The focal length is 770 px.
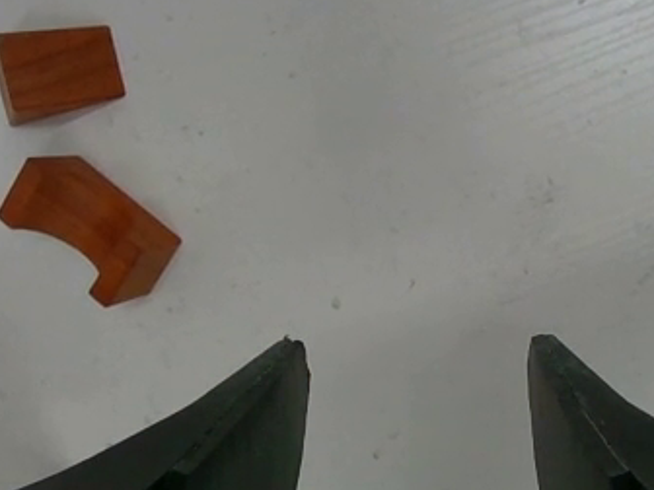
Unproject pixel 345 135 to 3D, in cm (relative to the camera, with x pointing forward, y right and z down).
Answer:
(29.7, 0.8, -4.2)

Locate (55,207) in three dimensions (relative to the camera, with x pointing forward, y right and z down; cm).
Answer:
(32.5, -10.7, -1.5)

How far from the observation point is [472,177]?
28.1 cm

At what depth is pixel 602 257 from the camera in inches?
10.53

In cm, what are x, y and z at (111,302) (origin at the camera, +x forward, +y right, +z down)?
(31.2, -8.2, 2.2)

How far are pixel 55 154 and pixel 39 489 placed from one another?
0.281 metres

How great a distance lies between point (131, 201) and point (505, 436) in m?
0.179

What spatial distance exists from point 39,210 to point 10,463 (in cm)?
13.1

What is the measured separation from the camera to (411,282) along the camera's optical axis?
0.295 m

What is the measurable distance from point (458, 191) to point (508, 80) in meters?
0.044

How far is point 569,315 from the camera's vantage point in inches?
10.82

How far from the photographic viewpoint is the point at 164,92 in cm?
32.2

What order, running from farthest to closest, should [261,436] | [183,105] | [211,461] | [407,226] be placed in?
[183,105]
[407,226]
[261,436]
[211,461]

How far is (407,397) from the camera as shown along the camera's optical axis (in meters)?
0.302

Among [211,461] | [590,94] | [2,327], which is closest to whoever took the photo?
[211,461]

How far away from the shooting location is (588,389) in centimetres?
10.5

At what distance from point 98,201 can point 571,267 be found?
190 millimetres

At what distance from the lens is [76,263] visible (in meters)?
0.349

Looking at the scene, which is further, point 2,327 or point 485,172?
point 2,327

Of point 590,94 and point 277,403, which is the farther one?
point 590,94

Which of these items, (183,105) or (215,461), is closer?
(215,461)

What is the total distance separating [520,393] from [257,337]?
0.109 m

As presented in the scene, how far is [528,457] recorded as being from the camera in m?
0.288
